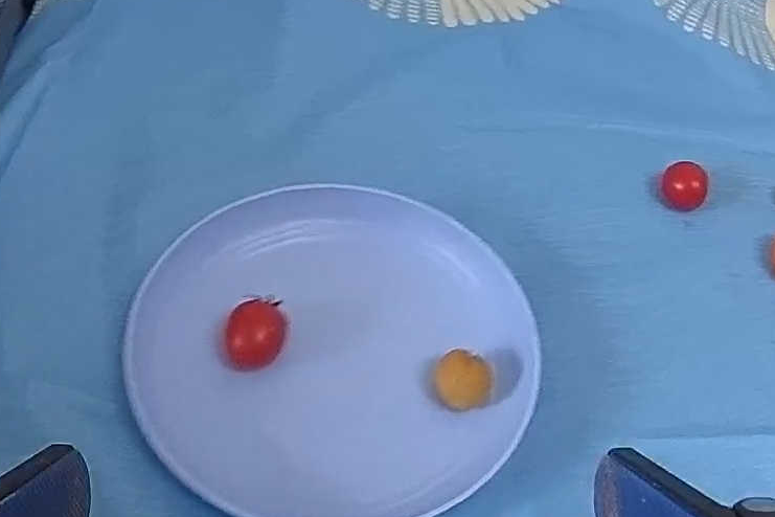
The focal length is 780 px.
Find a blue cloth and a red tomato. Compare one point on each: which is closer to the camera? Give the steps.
Blue cloth: at (145, 107), depth ≈ 47.9 cm
Red tomato: at (255, 329), depth ≈ 36.3 cm
Comparison: 36.3 < 47.9
Answer: red tomato
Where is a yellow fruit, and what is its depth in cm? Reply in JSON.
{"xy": [459, 377], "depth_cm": 35.8}
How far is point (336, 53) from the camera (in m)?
0.521
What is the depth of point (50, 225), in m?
0.414
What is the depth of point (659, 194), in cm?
46.5
